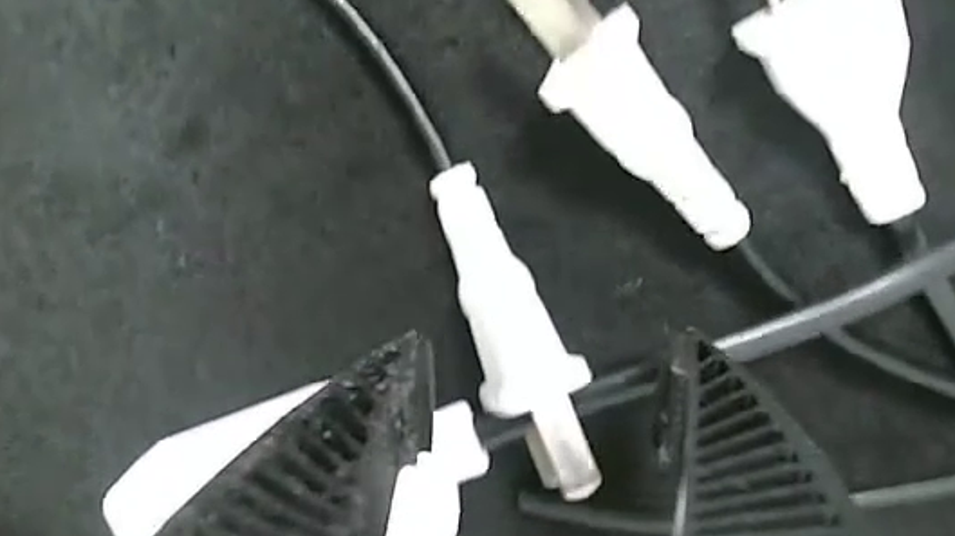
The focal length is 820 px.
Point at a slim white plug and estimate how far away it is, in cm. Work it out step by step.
Pixel: (531, 374)
Edges: (438, 218), (595, 488)
Apparent size = √((595 − 438)² + (488 − 218)²) = 312 px
Physical size ≈ 5.0 cm
Depth = focal length × physical size / apparent size = 820 × 5.0 / 312 = 13.1 cm
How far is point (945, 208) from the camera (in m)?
0.138
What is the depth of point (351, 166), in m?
0.134
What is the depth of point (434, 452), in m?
0.128
